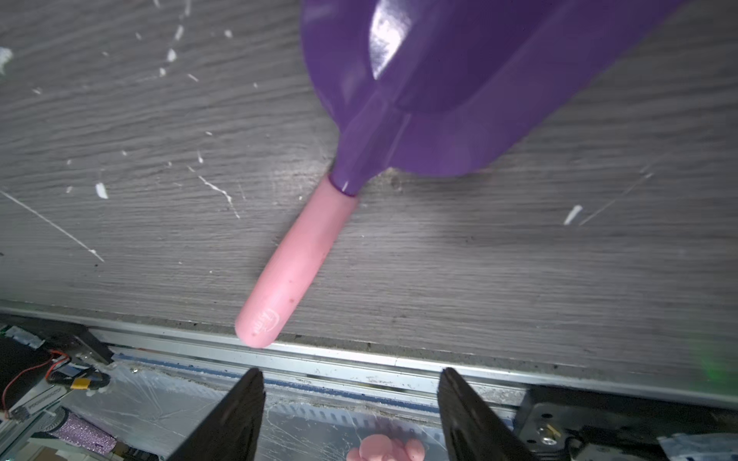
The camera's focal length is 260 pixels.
| the pink handle - width | 2 cm. |
| the pink handle range from camera | 11 cm. |
